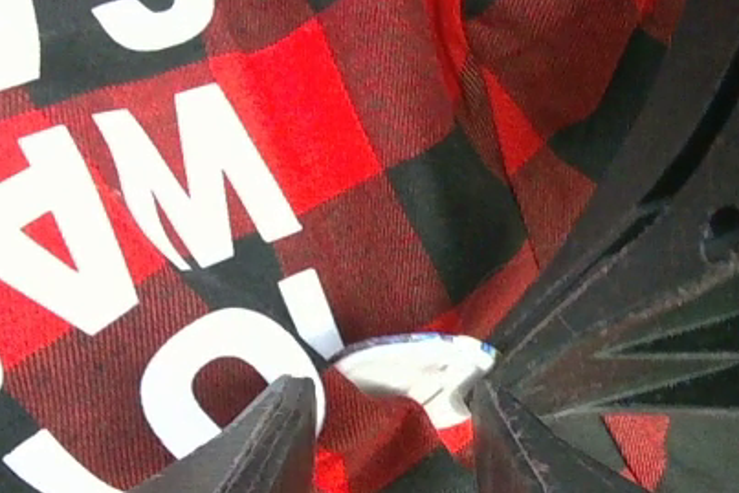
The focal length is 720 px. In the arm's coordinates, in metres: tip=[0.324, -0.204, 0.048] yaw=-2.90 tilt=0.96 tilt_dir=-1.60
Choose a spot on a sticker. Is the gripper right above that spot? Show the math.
Sticker: pixel (430, 369)
Going straight down, the gripper lands at: (366, 392)
Gap right in the picture ~ 0.012 m
Gap up in the picture ~ 0.005 m
Picture right, in the arm's axes = (cos(yaw), sin(yaw)) = (cos(-2.90), sin(-2.90)) = (-0.971, -0.239)
Picture up, in the arm's axes = (-sin(yaw), cos(yaw)) = (0.239, -0.971)
Move = gap right * picture right + gap up * picture up = 0.012 * (-0.971, -0.239) + 0.005 * (0.239, -0.971) = (-0.010, -0.008) m
Target = tip + move = (0.324, -0.204) + (-0.010, -0.008) = (0.314, -0.212) m
Length of the move = sqrt((-0.010)**2 + (-0.008)**2) = 0.013 m
Lined up (within 0.02 m)? 0.013 < 0.02, so yes
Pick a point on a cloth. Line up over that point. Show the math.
Cloth: pixel (266, 118)
Going straight down, the gripper lands at: (366, 392)
Gap right in the picture ~ -0.022 m
Gap up in the picture ~ 0.063 m
Picture right, in the arm's axes = (cos(yaw), sin(yaw)) = (cos(-2.90), sin(-2.90)) = (-0.971, -0.239)
Picture up, in the arm's axes = (-sin(yaw), cos(yaw)) = (0.239, -0.971)
Move = gap right * picture right + gap up * picture up = -0.022 * (-0.971, -0.239) + 0.063 * (0.239, -0.971) = (0.036, -0.056) m
Target = tip + move = (0.324, -0.204) + (0.036, -0.056) = (0.360, -0.260) m
Length of the move = sqrt(0.036**2 + (-0.056)**2) = 0.067 m
Lined up already (within 0.02 m)? 0.067 >= 0.02, so no
